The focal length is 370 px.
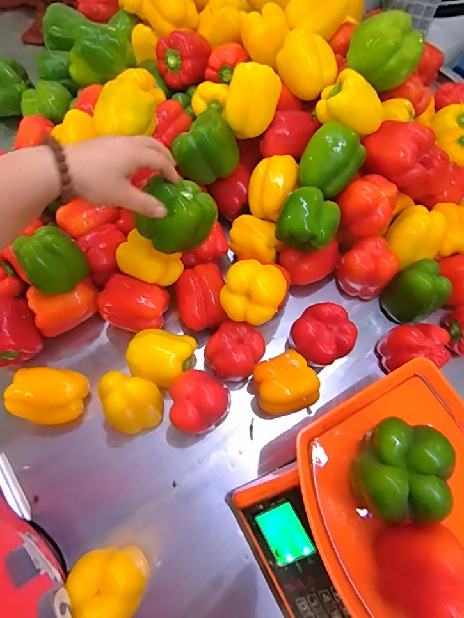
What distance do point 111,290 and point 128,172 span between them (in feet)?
0.637

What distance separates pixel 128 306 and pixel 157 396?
133 mm

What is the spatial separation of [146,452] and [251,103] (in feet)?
2.162

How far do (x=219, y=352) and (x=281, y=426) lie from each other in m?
0.256

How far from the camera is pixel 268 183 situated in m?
0.539

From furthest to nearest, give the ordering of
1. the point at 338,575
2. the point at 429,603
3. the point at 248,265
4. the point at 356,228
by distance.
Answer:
the point at 356,228, the point at 248,265, the point at 338,575, the point at 429,603

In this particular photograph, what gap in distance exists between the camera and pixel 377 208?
0.494m

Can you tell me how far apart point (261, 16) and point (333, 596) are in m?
0.793

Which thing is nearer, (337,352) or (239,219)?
(337,352)

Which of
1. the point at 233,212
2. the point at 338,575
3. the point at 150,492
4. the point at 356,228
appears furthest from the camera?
the point at 150,492

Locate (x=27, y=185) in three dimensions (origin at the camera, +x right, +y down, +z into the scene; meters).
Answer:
(-0.182, -0.109, 0.324)

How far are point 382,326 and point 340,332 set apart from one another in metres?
0.194

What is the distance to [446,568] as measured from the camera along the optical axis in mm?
298

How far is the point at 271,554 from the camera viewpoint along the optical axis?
437 mm

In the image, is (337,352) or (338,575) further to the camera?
(337,352)

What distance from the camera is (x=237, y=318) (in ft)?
1.565

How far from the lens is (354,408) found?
413 mm

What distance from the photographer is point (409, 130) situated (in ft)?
1.627

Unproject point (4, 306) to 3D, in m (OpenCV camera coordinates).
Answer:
(-0.313, -0.004, 0.505)

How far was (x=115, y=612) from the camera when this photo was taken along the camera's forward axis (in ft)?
1.235

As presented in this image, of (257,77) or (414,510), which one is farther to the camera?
(257,77)

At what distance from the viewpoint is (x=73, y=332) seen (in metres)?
0.562

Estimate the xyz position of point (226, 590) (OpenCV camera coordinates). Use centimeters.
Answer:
(-0.9, 46.5, 61.2)
